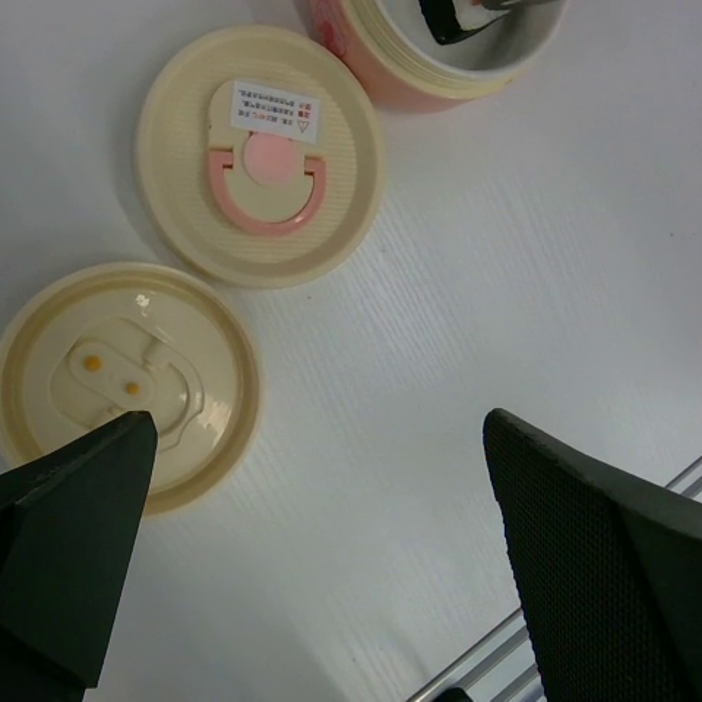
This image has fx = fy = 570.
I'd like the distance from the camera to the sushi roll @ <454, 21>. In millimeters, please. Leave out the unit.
265
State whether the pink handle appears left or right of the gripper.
left
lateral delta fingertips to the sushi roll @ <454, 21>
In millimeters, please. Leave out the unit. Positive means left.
-64
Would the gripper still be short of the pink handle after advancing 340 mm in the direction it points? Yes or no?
No
